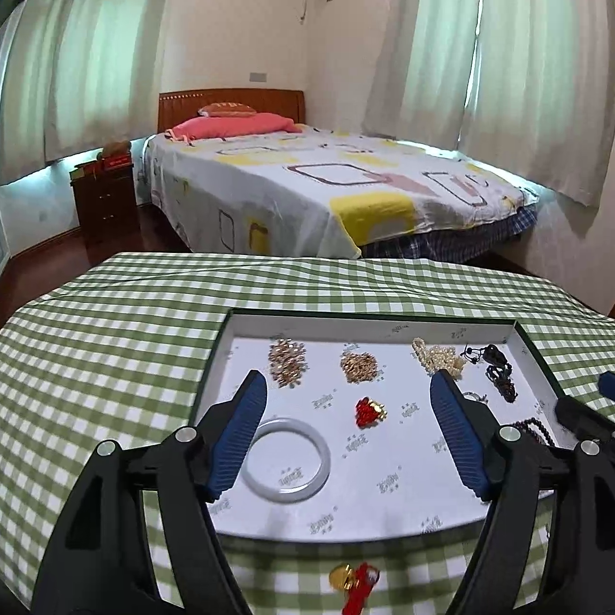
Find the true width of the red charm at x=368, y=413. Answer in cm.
~2.6 centimeters
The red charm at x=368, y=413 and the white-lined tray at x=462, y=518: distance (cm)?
~11.7 centimeters
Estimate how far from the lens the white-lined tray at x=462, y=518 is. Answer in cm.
~16.4 centimeters
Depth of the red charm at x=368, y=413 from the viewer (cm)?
~22.9 centimeters
